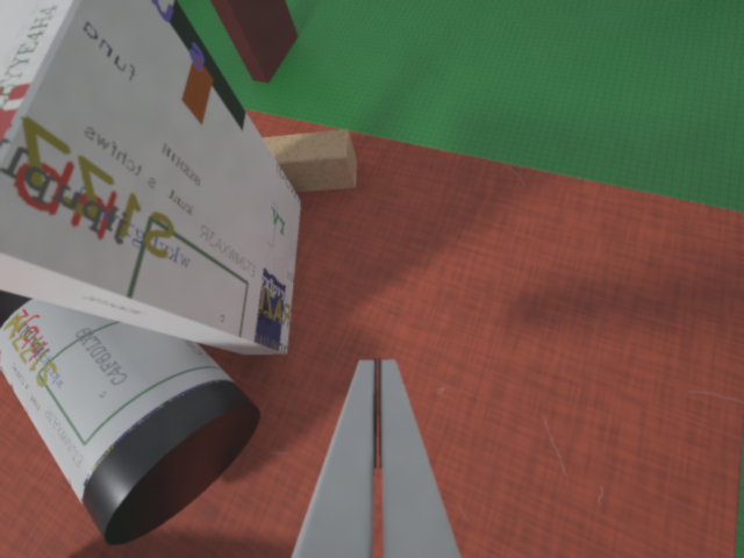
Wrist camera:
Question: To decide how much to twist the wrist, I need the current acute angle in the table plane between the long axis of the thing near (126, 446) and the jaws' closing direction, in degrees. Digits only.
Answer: 40

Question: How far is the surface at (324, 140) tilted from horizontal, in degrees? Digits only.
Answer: 0

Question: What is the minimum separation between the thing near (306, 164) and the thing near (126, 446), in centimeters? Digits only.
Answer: 9

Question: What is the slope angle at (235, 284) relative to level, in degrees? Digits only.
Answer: 90

